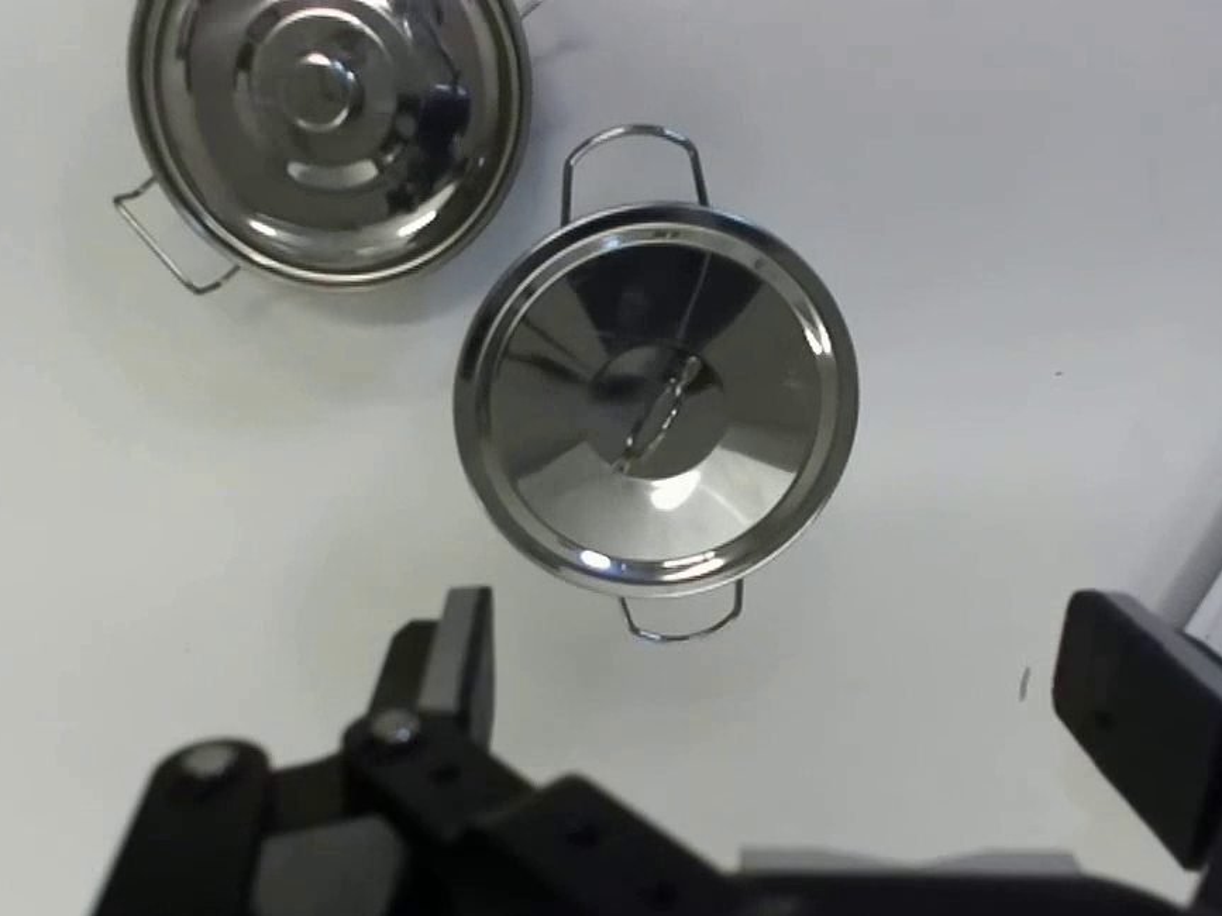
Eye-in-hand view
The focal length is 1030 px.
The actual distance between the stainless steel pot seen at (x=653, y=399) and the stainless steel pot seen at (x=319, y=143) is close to 107 millimeters.
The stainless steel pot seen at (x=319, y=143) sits 262 millimeters from the camera.
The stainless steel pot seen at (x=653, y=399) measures 95 millimeters across.
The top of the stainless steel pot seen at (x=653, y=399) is 76 millimeters above the tabletop.
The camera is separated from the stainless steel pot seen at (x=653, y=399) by 251 millimeters.
